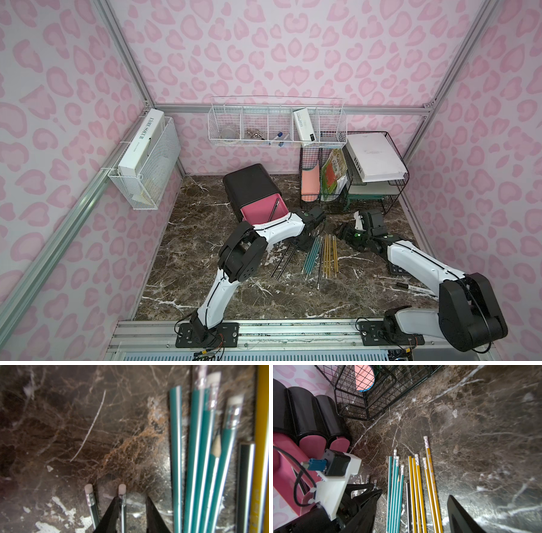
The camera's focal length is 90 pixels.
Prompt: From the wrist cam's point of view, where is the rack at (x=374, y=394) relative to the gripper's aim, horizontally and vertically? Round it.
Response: left: 9 centimetres, up: 10 centimetres

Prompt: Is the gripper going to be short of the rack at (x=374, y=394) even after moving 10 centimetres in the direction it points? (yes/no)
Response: yes

